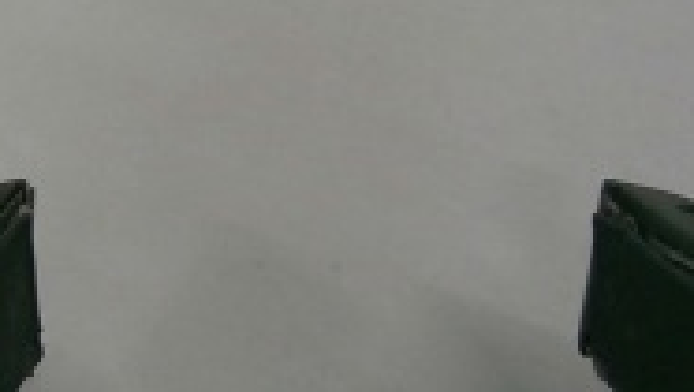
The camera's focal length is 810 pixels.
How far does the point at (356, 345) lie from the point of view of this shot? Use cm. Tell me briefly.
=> Relative to the camera, the point at (356, 345) sits at a depth of 12.4 cm.
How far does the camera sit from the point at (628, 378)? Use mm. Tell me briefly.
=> From the viewpoint of this photo, the point at (628, 378) is 92 mm away.
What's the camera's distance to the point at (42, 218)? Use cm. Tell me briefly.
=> The camera is separated from the point at (42, 218) by 13.1 cm.
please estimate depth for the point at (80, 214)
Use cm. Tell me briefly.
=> From the viewpoint of this photo, the point at (80, 214) is 13.2 cm away.
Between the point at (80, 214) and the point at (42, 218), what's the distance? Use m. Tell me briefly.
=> The point at (80, 214) and the point at (42, 218) are 0.006 m apart.
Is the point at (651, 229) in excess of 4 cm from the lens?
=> Yes
